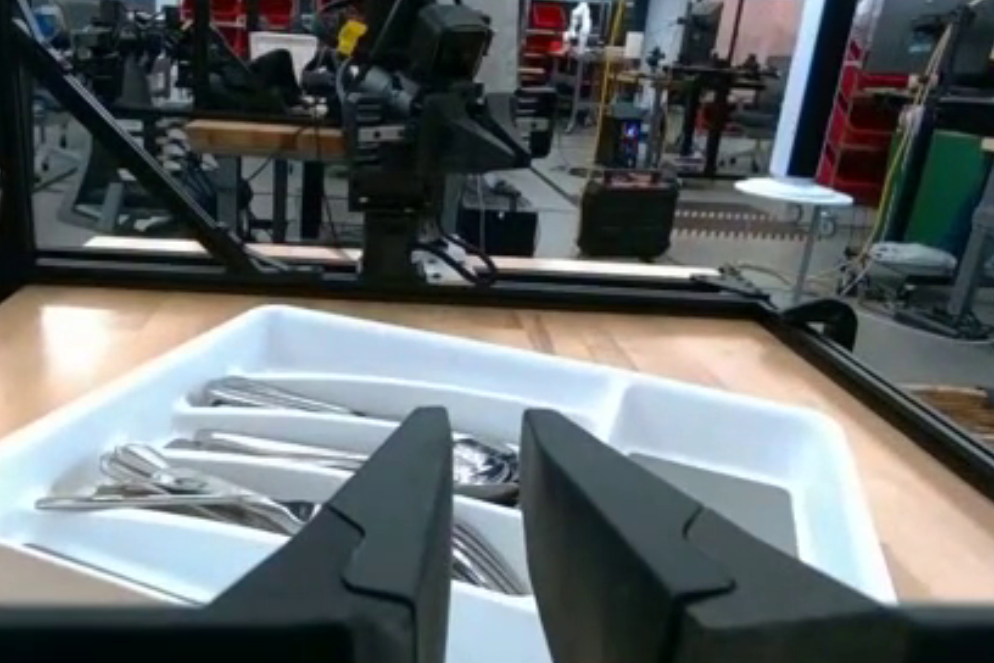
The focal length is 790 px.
* **L/R of the tray near x=28, y=554 w.r.t. gripper:** left
* **the tray near x=28, y=554 forward offset from fingertips along the gripper's pointing direction (millimetres):** 152
* **the tray near x=28, y=554 vertical offset from gripper line, gripper frame (millimetres; count down as positive):** 131
